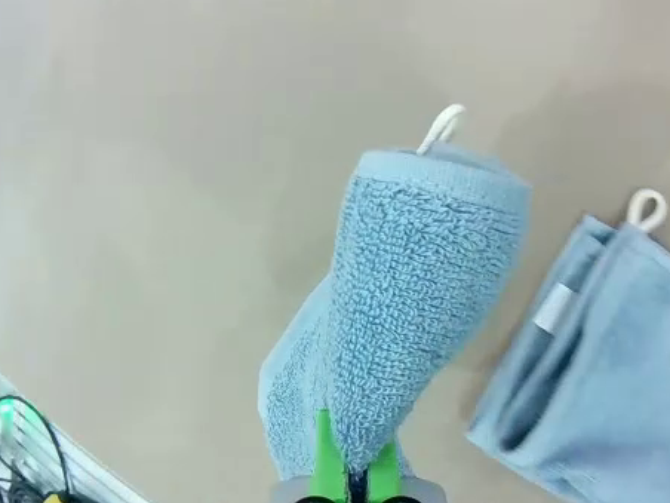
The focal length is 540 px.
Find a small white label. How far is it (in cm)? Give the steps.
Location: (553, 309)
Edges: (541, 329), (565, 286)
Size in pixels = √((565 − 541)² + (329 − 286)²) = 49 px
Physical size ≈ 3.2 cm
Depth = focal length × physical size ÷ size in pixels = 540 × 3.2 ÷ 49 = 35.3 cm
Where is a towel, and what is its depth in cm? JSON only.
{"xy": [629, 399], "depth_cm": 30.5}
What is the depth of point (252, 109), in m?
0.402
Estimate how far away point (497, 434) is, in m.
0.330
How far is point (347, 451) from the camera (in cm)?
13.4
